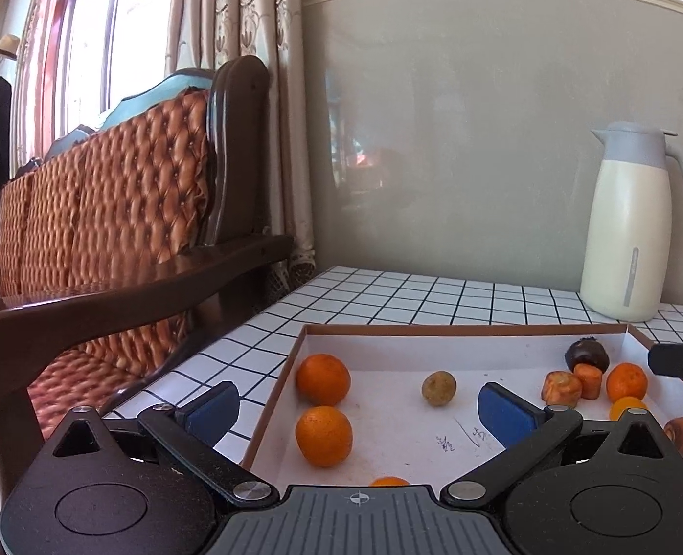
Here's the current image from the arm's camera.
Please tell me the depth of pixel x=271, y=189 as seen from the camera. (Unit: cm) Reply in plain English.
Pixel x=271, y=189 sits 66.6 centimeters from the camera.
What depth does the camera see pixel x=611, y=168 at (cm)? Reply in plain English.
The distance between the lens and pixel x=611, y=168 is 37.9 centimeters.
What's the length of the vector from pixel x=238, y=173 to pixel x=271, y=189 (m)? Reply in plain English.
In the real scene, pixel x=238, y=173 and pixel x=271, y=189 are separated by 0.095 meters, point to point.
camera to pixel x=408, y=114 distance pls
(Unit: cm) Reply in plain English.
Pixel x=408, y=114 sits 59.1 centimeters from the camera.
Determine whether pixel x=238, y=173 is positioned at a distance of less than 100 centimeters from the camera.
yes
